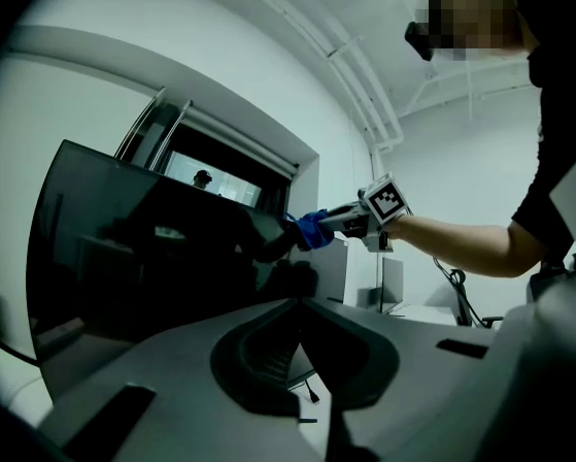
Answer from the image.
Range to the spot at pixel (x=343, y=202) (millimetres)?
Somewhere near 1002 millimetres.
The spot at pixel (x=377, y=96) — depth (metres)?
The depth is 1.273 metres.
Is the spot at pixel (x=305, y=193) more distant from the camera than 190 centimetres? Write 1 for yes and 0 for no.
0
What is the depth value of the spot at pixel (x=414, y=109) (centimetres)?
It's 147.2 centimetres away.
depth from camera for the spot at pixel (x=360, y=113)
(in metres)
Depth: 1.355 metres.
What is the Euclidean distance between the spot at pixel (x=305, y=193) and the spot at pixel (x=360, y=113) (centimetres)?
Somewhere around 137.2 centimetres.
